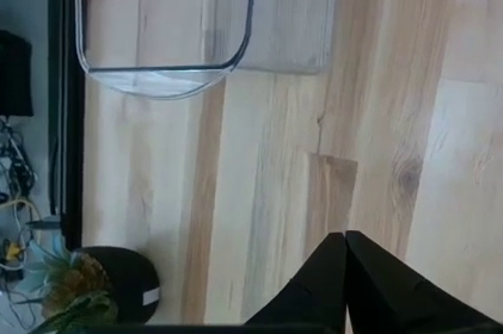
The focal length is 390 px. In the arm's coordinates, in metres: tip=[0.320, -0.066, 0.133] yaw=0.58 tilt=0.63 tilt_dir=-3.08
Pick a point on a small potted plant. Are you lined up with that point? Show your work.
Small potted plant: at (93, 284)
Going straight down, the gripper lands at: (454, 202)
Error right in the picture ≈ -0.284 m
Error up in the picture ≈ -0.080 m
Picture right, in the arm's axes = (cos(yaw), sin(yaw)) = (cos(0.58), sin(0.58)) = (0.836, 0.548)
Picture up, in the arm's axes = (-sin(yaw), cos(yaw)) = (-0.548, 0.836)
Move = error right × picture right + error up × picture up = -0.284 × (0.836, 0.548) + (-0.080) × (-0.548, 0.836) = (-0.194, -0.223) m
New position = tip + move = (0.320, -0.066) + (-0.194, -0.223) = (0.126, -0.289) m
Distance to move = √((-0.194)² + (-0.223)²) = 0.296 m
Lined up (within 0.02 m)? 0.296 ≥ 0.02, so no
